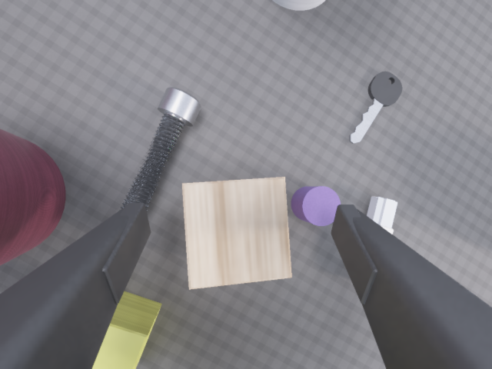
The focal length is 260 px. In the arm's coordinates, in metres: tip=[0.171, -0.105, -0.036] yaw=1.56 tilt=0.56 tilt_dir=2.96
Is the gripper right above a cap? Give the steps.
Cap: at (315, 204)
Going straight down, the gripper lands at: (240, 218)
Error right in the image: about 0.039 m
Error up in the image: about 0.003 m
Image right, in the arm's axes = (cos(yaw), sin(yaw)) = (cos(1.56), sin(1.56)) = (0.011, 1.000)
Image up, in the arm's axes = (-sin(yaw), cos(yaw)) = (-1.000, 0.011)
Move = error right * image right + error up * image up = 0.039 * (0.011, 1.000) + 0.003 * (-1.000, 0.011) = (-0.003, 0.039) m
Goal = tip + move = (0.171, -0.105) + (-0.003, 0.039) = (0.168, -0.066) m
Distance to move = sqrt((-0.003)^2 + 0.039^2) = 0.039 m
Lined up (within 0.02 m)? 0.039 >= 0.02, so no
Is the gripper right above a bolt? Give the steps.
Bolt: at (171, 126)
Going straight down, the gripper lands at: (240, 218)
Error right in the image: about -0.031 m
Error up in the image: about 0.041 m
Image right, in the arm's axes = (cos(yaw), sin(yaw)) = (cos(1.56), sin(1.56)) = (0.011, 1.000)
Image up, in the arm's axes = (-sin(yaw), cos(yaw)) = (-1.000, 0.011)
Move = error right * image right + error up * image up = -0.031 * (0.011, 1.000) + 0.041 * (-1.000, 0.011) = (-0.041, -0.031) m
Goal = tip + move = (0.171, -0.105) + (-0.041, -0.031) = (0.130, -0.136) m
Distance to move = sqrt((-0.041)^2 + (-0.031)^2) = 0.051 m
Lined up (within 0.02 m)? 0.051 >= 0.02, so no
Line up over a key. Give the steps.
Key: at (380, 99)
Going straight down, the gripper lands at: (240, 218)
Error right in the image: about 0.084 m
Error up in the image: about 0.064 m
Image right, in the arm's axes = (cos(yaw), sin(yaw)) = (cos(1.56), sin(1.56)) = (0.011, 1.000)
Image up, in the arm's axes = (-sin(yaw), cos(yaw)) = (-1.000, 0.011)
Move = error right * image right + error up * image up = 0.084 * (0.011, 1.000) + 0.064 * (-1.000, 0.011) = (-0.063, 0.085) m
Goal = tip + move = (0.171, -0.105) + (-0.063, 0.085) = (0.108, -0.020) m
Distance to move = sqrt((-0.063)^2 + 0.085^2) = 0.106 m
Already lined up (within 0.02 m)? 0.106 >= 0.02, so no
